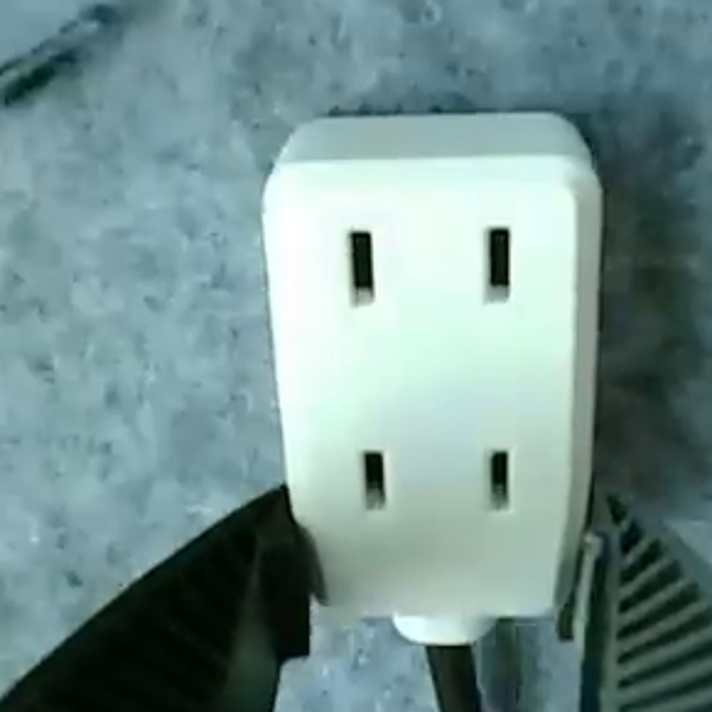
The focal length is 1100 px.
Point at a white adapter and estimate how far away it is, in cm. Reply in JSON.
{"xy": [433, 241], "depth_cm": 9.9}
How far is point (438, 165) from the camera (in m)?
0.097
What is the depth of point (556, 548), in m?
0.113
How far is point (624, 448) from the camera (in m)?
0.128
